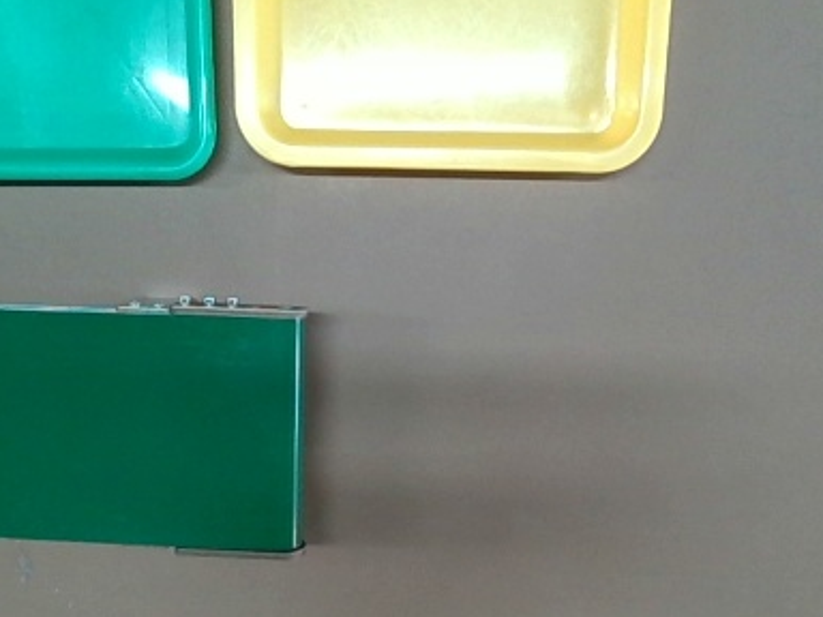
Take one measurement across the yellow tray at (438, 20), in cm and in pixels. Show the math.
Actual span ≈ 26.5 cm
Edges: (236, 22), (667, 22)
Span in the image = 667 − 236 = 431 px
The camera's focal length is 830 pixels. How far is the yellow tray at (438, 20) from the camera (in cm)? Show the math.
Distance = focal length × actual span / span in the image = 830 × 26.5 / 431 = 51.0 cm
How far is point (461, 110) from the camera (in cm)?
53.9
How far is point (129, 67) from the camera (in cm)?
53.6
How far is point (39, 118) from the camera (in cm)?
54.5
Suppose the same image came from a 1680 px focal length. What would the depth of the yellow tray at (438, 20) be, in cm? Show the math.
Distance = focal length × actual span / span in the image = 1680 × 26.5 / 431 = 103.3 cm
